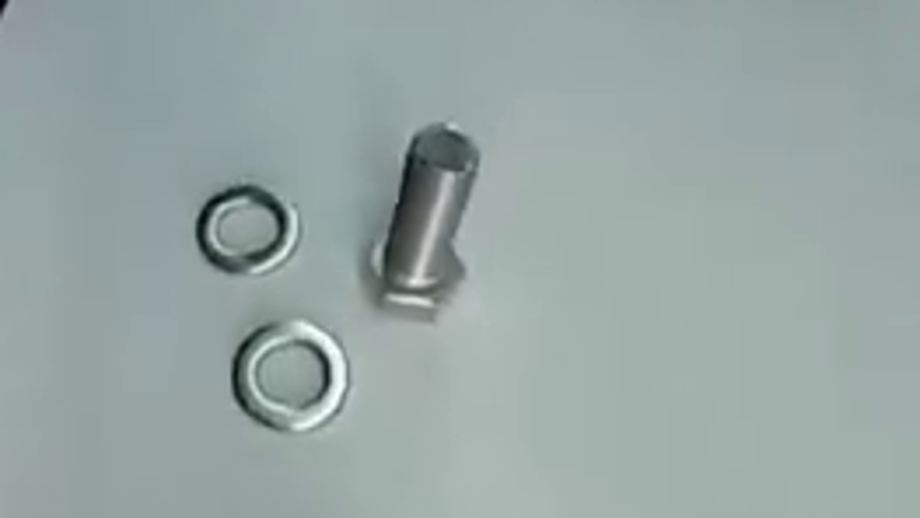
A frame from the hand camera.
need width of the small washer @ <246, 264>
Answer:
3.5 centimeters
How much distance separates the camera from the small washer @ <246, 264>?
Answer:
24.2 centimeters
